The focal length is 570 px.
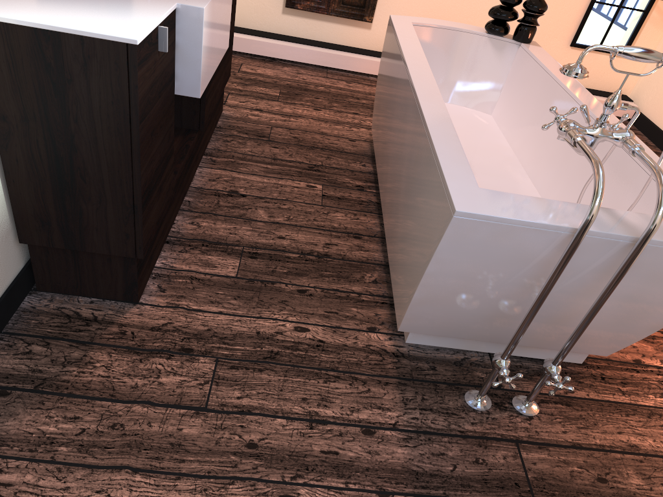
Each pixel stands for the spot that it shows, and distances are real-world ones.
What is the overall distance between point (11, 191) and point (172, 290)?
59cm

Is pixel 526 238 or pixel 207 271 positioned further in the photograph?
pixel 207 271

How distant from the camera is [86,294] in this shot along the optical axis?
1.86m

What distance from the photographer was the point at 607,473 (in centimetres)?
167

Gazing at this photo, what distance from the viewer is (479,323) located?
1.77 metres

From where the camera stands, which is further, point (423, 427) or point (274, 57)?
point (274, 57)

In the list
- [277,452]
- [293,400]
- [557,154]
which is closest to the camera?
[277,452]

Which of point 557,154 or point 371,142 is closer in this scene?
point 557,154

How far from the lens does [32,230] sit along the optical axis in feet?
5.49

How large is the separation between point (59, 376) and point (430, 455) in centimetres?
106

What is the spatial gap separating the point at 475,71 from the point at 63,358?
253cm

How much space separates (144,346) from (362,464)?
744 millimetres

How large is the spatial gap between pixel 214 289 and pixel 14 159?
747mm

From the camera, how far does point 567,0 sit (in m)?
4.22

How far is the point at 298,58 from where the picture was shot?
425 cm

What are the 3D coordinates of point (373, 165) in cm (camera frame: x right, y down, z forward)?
(22, -57, 307)

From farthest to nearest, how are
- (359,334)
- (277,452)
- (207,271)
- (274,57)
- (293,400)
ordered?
(274,57), (207,271), (359,334), (293,400), (277,452)

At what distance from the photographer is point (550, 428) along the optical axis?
1.77 m

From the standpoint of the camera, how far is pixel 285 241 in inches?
91.9

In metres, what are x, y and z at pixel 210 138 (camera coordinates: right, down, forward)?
(-0.63, -0.69, 2.97)

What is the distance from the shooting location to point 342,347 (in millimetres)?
1893

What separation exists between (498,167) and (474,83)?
0.81 m

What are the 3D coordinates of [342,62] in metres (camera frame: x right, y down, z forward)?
(0.08, -1.56, 4.27)
